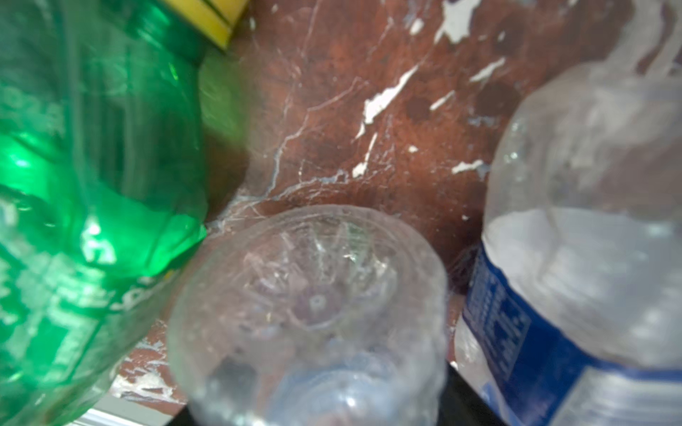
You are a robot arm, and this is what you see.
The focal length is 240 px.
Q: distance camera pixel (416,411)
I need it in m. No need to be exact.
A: Somewhere near 0.07 metres.
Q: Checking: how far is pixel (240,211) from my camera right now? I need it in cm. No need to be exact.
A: That's 9 centimetres.
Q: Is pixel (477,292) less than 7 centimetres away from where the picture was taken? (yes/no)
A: No
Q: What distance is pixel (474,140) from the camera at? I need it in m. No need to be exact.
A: The depth is 0.08 metres.
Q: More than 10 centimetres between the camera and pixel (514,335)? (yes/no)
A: No
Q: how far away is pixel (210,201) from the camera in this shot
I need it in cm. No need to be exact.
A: Around 8 centimetres.
